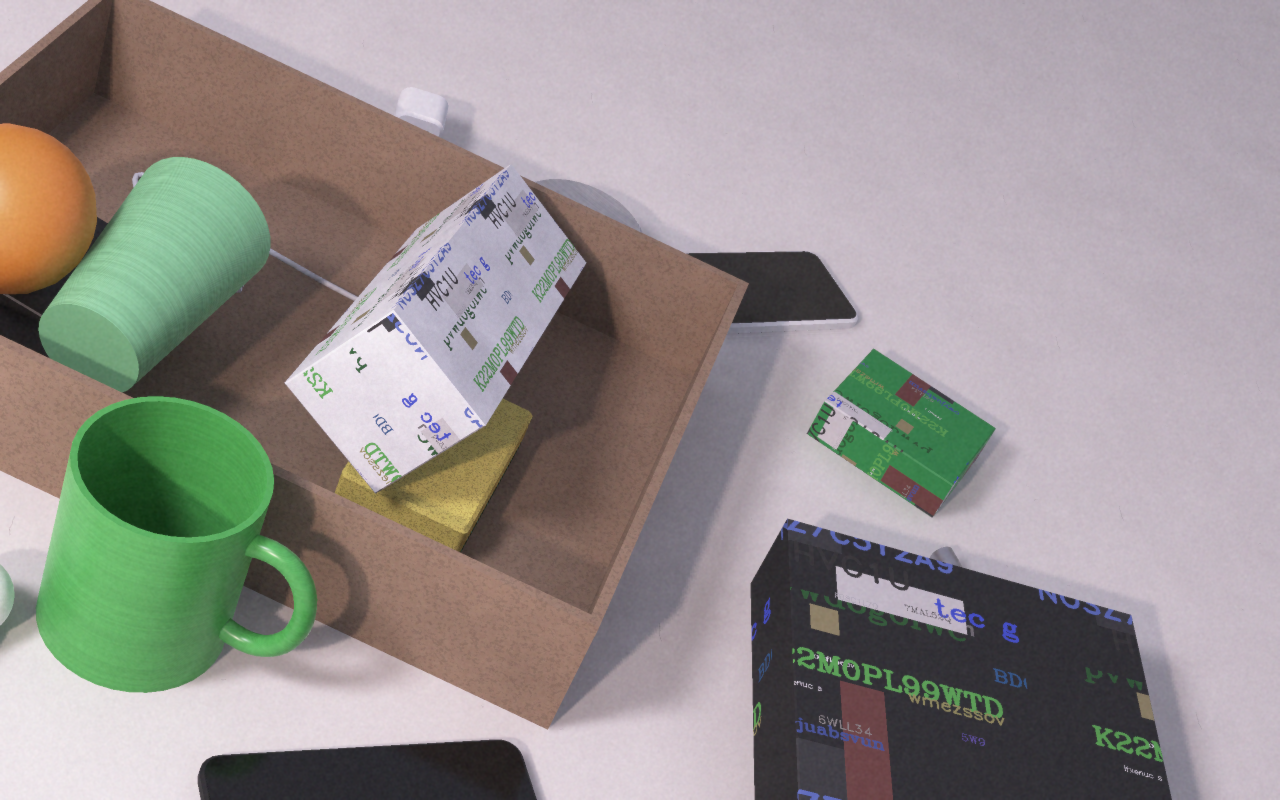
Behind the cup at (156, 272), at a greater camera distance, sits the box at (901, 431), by 21.3 centimeters.
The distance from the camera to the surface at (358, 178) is 113.9 centimeters.
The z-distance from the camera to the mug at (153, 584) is 81.5 centimeters.
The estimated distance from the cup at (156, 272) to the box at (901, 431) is 44.2 centimeters.
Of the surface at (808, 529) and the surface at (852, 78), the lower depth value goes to the surface at (808, 529).
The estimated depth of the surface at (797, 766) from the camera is 89.0 centimeters.
